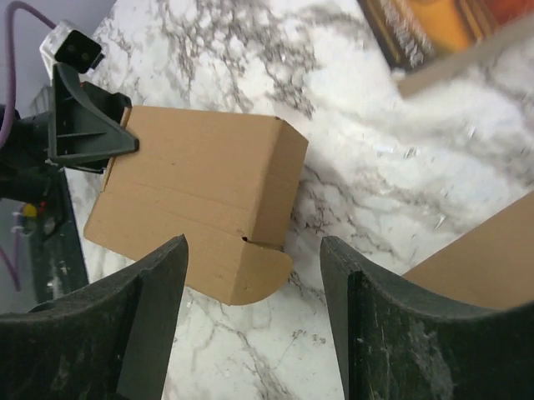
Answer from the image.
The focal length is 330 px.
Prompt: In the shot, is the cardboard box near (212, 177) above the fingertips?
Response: Yes

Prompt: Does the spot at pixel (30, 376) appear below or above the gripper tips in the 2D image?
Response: Below

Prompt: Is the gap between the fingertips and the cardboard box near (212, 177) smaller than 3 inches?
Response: No

